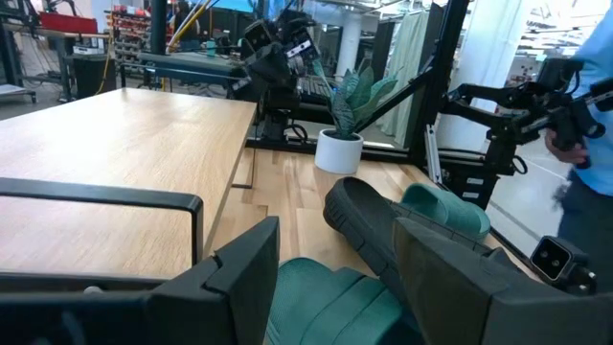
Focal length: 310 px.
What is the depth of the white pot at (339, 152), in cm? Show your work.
Physical size ≈ 9.4 cm
Edge pixels: (317, 148), (359, 156)
Apparent size = √((359 − 317)² + (156 − 148)²) = 43 px
Distance = focal length × physical size / apparent size = 310 × 9.4 / 43 = 67.8 cm
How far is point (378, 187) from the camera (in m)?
0.631
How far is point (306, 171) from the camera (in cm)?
64.5
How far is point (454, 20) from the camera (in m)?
0.668
